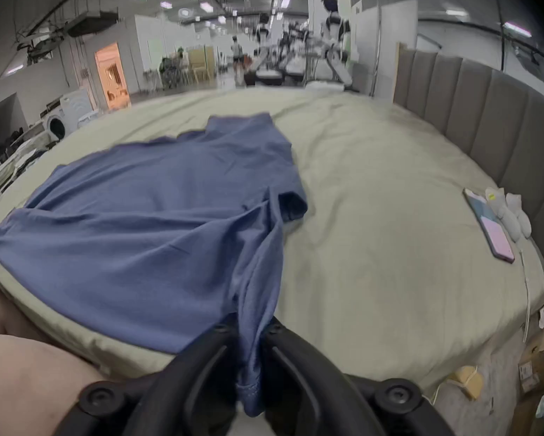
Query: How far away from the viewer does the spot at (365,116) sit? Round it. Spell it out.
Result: Fifty-seven centimetres
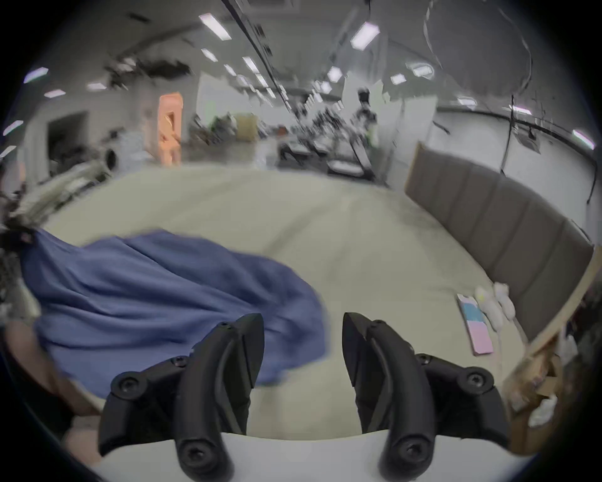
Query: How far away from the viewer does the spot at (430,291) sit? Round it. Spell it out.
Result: Thirty-two centimetres
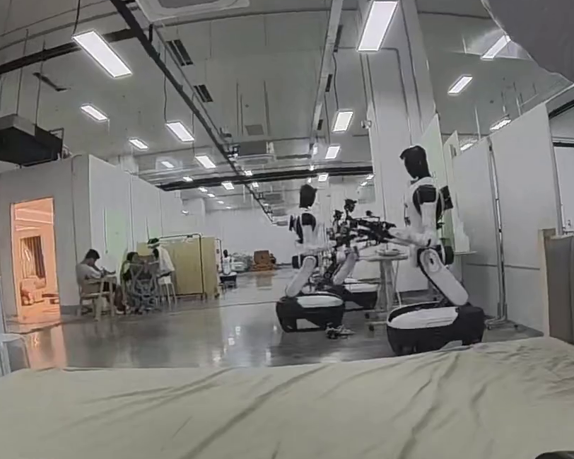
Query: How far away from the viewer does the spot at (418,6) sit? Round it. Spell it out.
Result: Six hundred seventy-three centimetres
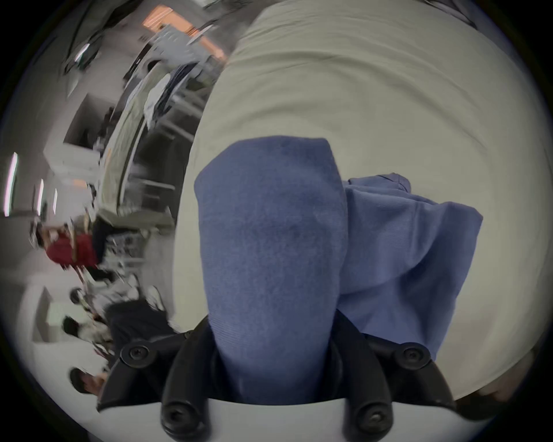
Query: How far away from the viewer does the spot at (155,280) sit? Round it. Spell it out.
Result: One hundred fourteen centimetres
